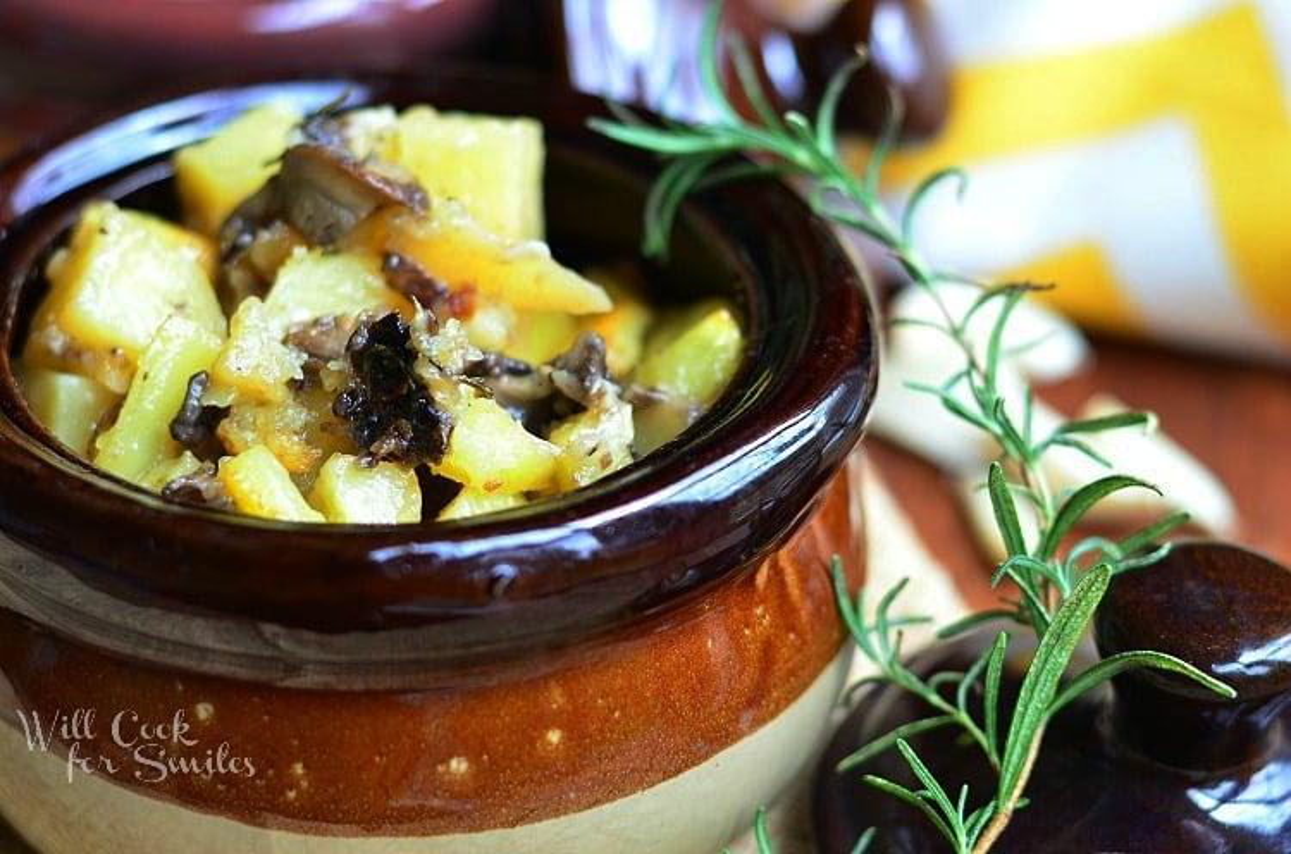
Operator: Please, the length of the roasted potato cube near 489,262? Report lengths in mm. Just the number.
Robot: 29
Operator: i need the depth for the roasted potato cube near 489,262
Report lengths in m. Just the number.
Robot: 0.288
